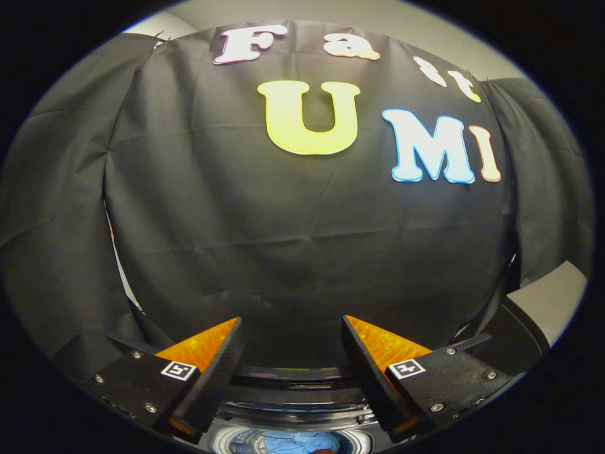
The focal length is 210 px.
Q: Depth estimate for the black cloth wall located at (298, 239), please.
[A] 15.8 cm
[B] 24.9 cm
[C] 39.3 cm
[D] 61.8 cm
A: D
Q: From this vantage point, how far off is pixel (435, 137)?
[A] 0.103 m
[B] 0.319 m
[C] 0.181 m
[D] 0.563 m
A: D
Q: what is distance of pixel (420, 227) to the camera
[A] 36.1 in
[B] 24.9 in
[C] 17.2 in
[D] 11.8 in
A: B
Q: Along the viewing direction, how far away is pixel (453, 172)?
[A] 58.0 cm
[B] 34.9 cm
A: A
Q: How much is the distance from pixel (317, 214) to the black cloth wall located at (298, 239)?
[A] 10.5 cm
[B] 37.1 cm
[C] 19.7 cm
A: A
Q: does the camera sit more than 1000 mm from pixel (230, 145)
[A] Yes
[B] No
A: B
